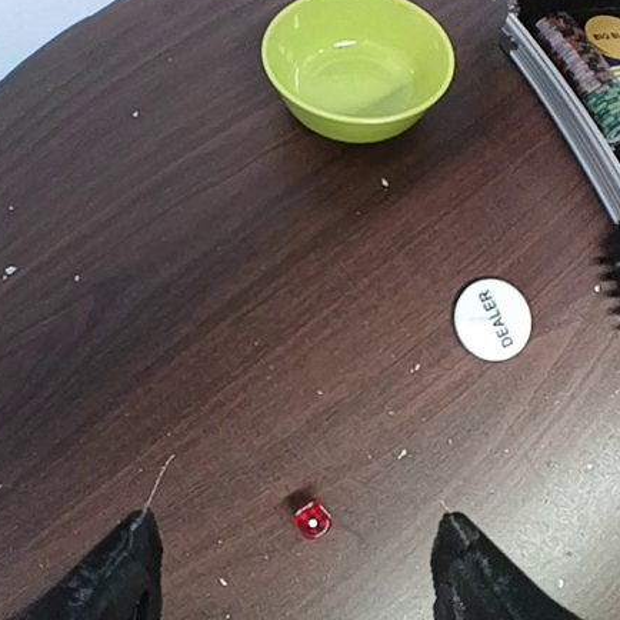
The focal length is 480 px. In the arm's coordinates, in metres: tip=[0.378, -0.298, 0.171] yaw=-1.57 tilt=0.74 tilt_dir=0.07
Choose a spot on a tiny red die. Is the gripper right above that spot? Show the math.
Tiny red die: at (312, 519)
Going straight down, the gripper lands at: (313, 482)
Gap right in the picture ≈ 0.000 m
Gap up in the picture ≈ -0.019 m
Picture right, in the arm's axes = (cos(yaw), sin(yaw)) = (cos(-1.57), sin(-1.57)) = (0.001, -1.000)
Picture up, in the arm's axes = (-sin(yaw), cos(yaw)) = (1.000, 0.001)
Move = gap right · picture right + gap up · picture up = 0.000 · (0.001, -1.000) + (-0.019) · (1.000, 0.001) = (-0.019, 0.000) m
Goal = tip + move = (0.378, -0.298) + (-0.019, 0.000) = (0.359, -0.298) m
Distance to move = √((-0.019)² + 0.000²) = 0.019 m
Lined up (within 0.02 m)? 0.019 < 0.02, so yes
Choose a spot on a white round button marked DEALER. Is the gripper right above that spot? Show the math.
White round button marked DEALER: at (493, 316)
Going straight down, the gripper lands at: (313, 482)
Gap right in the picture ≈ 0.105 m
Gap up in the picture ≈ 0.089 m
Picture right, in the arm's axes = (cos(yaw), sin(yaw)) = (cos(-1.57), sin(-1.57)) = (0.001, -1.000)
Picture up, in the arm's axes = (-sin(yaw), cos(yaw)) = (1.000, 0.001)
Move = gap right · picture right + gap up · picture up = 0.105 · (0.001, -1.000) + 0.089 · (1.000, 0.001) = (0.089, -0.105) m
Goal = tip + move = (0.378, -0.298) + (0.089, -0.105) = (0.467, -0.403) m
Distance to move = √(0.089² + (-0.105)²) = 0.138 m
Lined up (within 0.02 m)? 0.138 ≥ 0.02, so no
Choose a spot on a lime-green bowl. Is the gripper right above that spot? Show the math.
Lime-green bowl: at (359, 62)
Going straight down, the gripper lands at: (313, 482)
Gap right in the picture ≈ 0.035 m
Gap up in the picture ≈ 0.263 m
Picture right, in the arm's axes = (cos(yaw), sin(yaw)) = (cos(-1.57), sin(-1.57)) = (0.001, -1.000)
Picture up, in the arm's axes = (-sin(yaw), cos(yaw)) = (1.000, 0.001)
Move = gap right · picture right + gap up · picture up = 0.035 · (0.001, -1.000) + 0.263 · (1.000, 0.001) = (0.263, -0.035) m
Goal = tip + move = (0.378, -0.298) + (0.263, -0.035) = (0.641, -0.333) m
Distance to move = √(0.263² + (-0.035)²) = 0.265 m
Lined up (within 0.02 m)? 0.265 ≥ 0.02, so no
